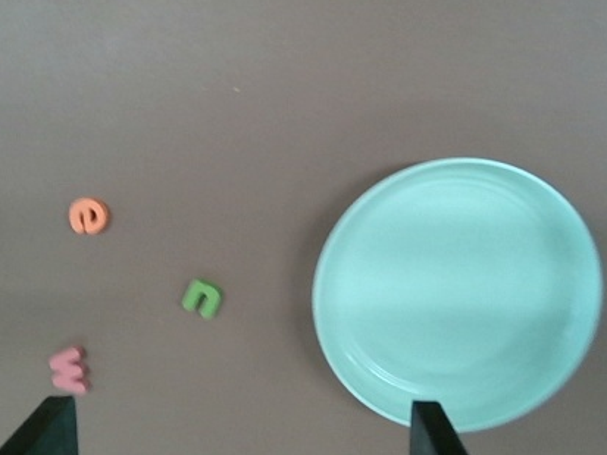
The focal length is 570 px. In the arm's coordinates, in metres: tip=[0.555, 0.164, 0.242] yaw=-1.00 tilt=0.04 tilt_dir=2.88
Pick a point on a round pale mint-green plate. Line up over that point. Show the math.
Round pale mint-green plate: pixel (456, 295)
Where the gripper would land: (277, 239)
Offset right in the image ≈ 0.129 m
Offset up in the image ≈ -0.042 m
Image right, in the arm's axes = (cos(yaw), sin(yaw)) = (cos(-1.00), sin(-1.00)) = (0.540, -0.841)
Image up, in the arm's axes = (-sin(yaw), cos(yaw)) = (0.841, 0.540)
Move = offset right × image right + offset up × image up = 0.129 × (0.540, -0.841) + (-0.042) × (0.841, 0.540) = (0.034, -0.131) m
Goal = tip + move = (0.555, 0.164) + (0.034, -0.131) = (0.589, 0.033) m
Length of the move = √(0.034² + (-0.131)²) = 0.135 m
Lined up to begin with (within 0.02 m)? 0.135 ≥ 0.02, so no
